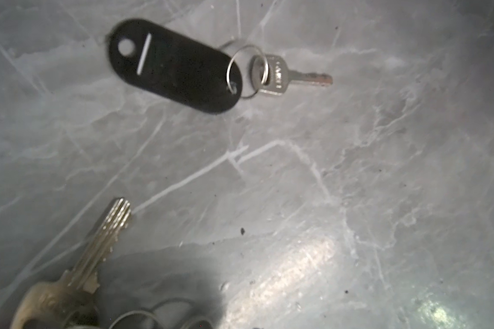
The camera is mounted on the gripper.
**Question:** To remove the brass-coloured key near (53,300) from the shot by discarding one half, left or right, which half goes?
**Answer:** left

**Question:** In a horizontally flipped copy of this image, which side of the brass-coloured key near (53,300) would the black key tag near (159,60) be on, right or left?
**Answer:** left

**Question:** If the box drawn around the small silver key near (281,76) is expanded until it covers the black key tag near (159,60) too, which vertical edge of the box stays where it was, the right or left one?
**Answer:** right

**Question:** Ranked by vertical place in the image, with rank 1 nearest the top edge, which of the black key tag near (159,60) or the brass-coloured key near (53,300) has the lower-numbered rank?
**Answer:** the black key tag

